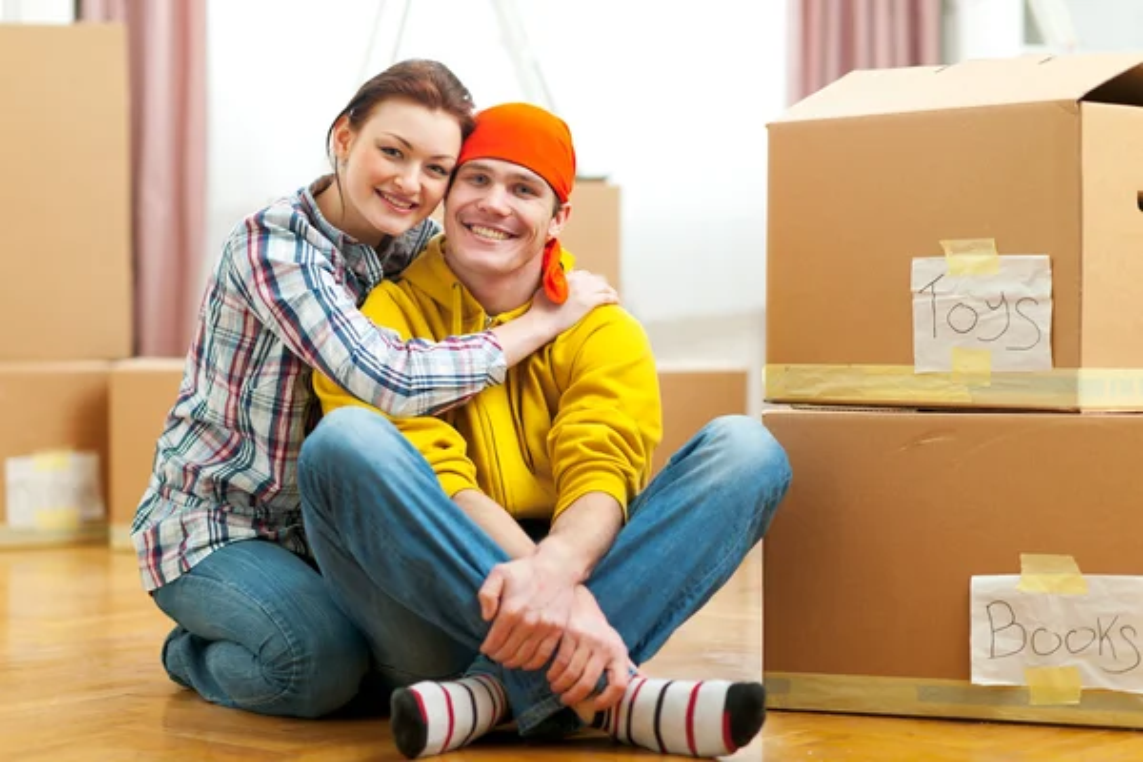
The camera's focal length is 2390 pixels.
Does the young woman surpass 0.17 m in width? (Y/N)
Y
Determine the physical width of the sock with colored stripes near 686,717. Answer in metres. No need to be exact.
0.1
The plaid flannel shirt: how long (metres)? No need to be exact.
0.6
